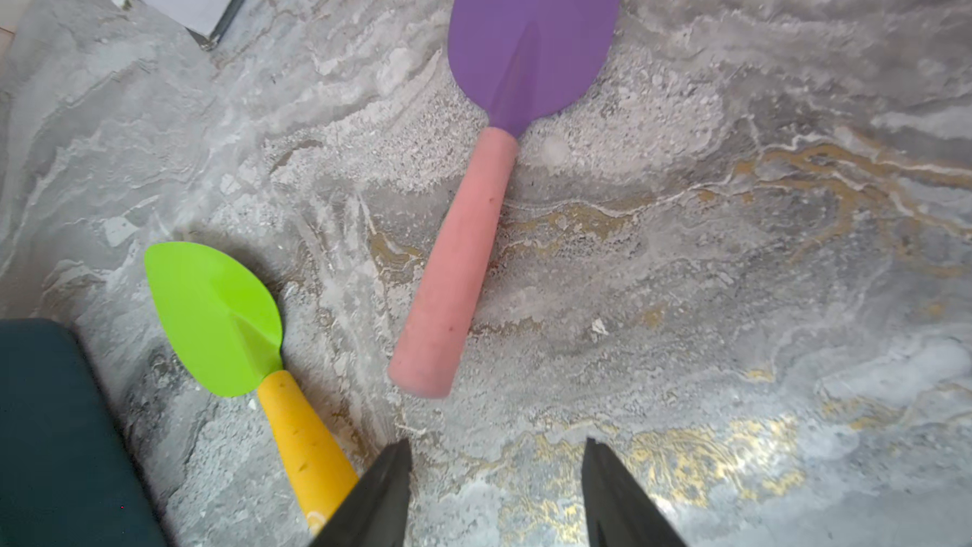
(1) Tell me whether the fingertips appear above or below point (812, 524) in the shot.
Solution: above
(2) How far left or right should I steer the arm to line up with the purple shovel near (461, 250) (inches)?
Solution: left: 0.6 inches
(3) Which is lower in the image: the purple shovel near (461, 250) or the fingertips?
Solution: the fingertips
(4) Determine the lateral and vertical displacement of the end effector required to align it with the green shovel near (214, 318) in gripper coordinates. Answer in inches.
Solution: left: 6.7 inches, then down: 1.6 inches
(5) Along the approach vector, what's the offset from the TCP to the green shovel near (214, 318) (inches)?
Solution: approx. 4.5 inches
